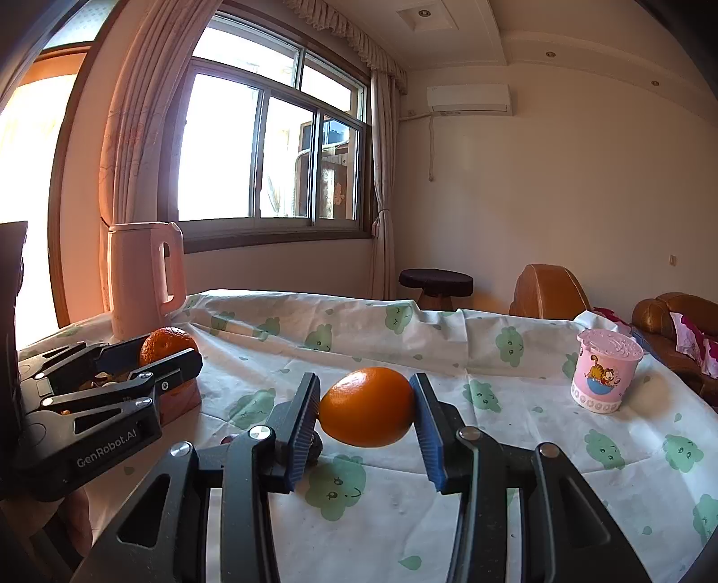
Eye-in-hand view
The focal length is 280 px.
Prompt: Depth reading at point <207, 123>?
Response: approximately 104.6 cm

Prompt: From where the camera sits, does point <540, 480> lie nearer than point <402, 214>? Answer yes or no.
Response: yes

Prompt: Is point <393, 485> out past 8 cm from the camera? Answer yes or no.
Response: yes

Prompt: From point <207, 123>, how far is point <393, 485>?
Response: approximately 165.6 cm

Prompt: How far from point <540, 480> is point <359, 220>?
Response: approximately 241.1 cm

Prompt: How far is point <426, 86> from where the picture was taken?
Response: approximately 203.7 cm

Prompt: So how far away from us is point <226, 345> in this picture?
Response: approximately 39.0 cm

